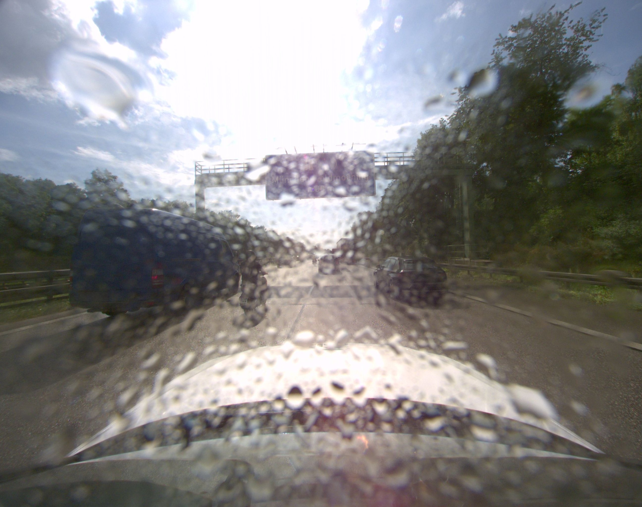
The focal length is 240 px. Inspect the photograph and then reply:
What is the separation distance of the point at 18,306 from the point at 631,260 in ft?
66.6

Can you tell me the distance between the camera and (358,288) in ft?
34.9

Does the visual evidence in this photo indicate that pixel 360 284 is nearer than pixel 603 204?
Yes

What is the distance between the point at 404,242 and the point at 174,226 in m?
39.9

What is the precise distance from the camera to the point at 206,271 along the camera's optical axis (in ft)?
24.1

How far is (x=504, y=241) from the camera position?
57.8 feet

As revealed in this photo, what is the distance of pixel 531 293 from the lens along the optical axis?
8534mm

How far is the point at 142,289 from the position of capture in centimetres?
491

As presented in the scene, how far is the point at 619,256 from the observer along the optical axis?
9.70m

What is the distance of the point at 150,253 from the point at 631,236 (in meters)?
16.0

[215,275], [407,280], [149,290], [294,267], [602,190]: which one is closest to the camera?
[149,290]

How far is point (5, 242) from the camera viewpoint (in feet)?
136

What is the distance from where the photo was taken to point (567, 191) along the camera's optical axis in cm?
1537

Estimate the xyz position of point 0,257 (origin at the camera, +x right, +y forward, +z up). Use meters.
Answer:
(-52.75, 38.94, -0.86)

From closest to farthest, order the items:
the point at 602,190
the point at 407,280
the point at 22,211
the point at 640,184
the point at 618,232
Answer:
the point at 407,280 → the point at 618,232 → the point at 640,184 → the point at 602,190 → the point at 22,211

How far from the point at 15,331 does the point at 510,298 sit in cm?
1272

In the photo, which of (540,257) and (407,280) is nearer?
(407,280)

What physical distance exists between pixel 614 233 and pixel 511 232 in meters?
7.73

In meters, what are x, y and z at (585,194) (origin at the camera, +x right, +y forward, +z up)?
(15.02, 13.86, 3.25)

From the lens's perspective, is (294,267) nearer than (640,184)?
No

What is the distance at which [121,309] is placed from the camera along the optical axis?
15.3 feet

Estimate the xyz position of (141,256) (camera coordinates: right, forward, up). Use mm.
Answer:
(-3747, 4887, -92)

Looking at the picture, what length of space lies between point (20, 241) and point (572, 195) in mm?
89997
